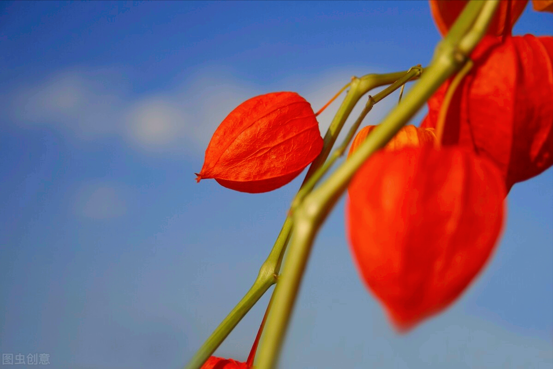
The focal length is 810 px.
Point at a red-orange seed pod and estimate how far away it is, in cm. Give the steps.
Location: (422, 226)
Opposite edges: (391, 317), (452, 148)
Size in pixels = sqrt((452 - 391)^2 + (317 - 148)^2) = 180 px
True size: about 4.9 cm
Depth = focal length * true size / size in pixels = 810 * 4.9 / 180 = 22.1 cm
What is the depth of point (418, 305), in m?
0.22
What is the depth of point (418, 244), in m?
0.22
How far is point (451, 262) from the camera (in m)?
0.22
